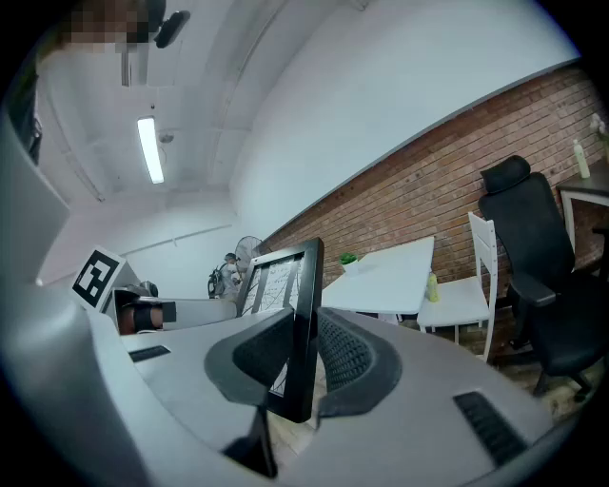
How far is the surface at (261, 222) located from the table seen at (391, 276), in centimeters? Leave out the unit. 221.0
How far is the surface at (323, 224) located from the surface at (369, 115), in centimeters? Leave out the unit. 112.8
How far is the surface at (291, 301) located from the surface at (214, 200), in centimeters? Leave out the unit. 384.5
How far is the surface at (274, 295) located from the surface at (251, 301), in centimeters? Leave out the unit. 3.3
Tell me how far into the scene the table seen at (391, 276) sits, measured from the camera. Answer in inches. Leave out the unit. 25.7
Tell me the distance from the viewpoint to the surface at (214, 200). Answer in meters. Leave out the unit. 3.100
